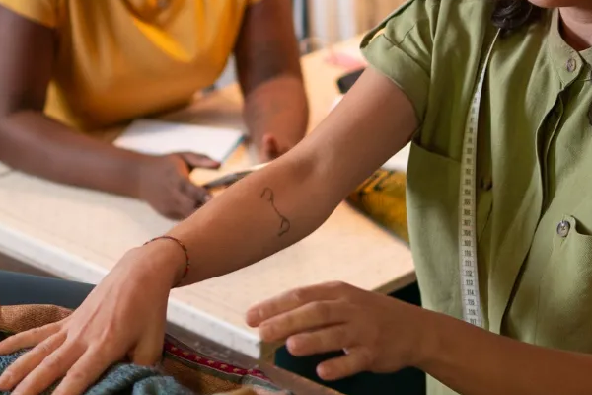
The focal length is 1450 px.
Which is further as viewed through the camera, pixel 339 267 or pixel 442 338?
pixel 339 267

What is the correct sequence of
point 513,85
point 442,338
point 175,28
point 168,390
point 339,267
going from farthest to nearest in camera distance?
point 175,28
point 339,267
point 513,85
point 442,338
point 168,390

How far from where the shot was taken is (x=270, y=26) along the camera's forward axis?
232cm

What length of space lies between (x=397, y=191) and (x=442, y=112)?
38 cm

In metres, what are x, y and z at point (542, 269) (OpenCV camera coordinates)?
(0.24, 0.07, 1.47)

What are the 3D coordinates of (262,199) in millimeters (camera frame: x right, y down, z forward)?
(-34, 2, 1476)

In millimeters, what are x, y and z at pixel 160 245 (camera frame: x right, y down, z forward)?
(-124, 44, 1322)

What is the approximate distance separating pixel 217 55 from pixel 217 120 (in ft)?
0.40

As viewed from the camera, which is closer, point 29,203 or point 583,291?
point 583,291

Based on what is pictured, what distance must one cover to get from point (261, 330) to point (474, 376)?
22cm

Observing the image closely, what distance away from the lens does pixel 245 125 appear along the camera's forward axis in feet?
7.30

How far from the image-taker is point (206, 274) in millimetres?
1405

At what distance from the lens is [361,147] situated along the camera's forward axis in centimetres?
152

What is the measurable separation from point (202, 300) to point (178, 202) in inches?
10.7

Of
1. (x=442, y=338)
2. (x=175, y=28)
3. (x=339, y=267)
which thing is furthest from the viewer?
(x=175, y=28)

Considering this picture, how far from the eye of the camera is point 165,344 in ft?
3.86

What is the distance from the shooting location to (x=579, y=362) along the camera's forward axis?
1255 millimetres

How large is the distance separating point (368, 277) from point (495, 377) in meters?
0.52

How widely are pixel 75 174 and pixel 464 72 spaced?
26.7 inches

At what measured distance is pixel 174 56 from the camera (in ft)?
7.37

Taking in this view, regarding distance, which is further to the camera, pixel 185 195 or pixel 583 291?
pixel 185 195

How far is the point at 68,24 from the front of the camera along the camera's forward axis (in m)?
2.17

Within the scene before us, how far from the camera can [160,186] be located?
6.32 feet
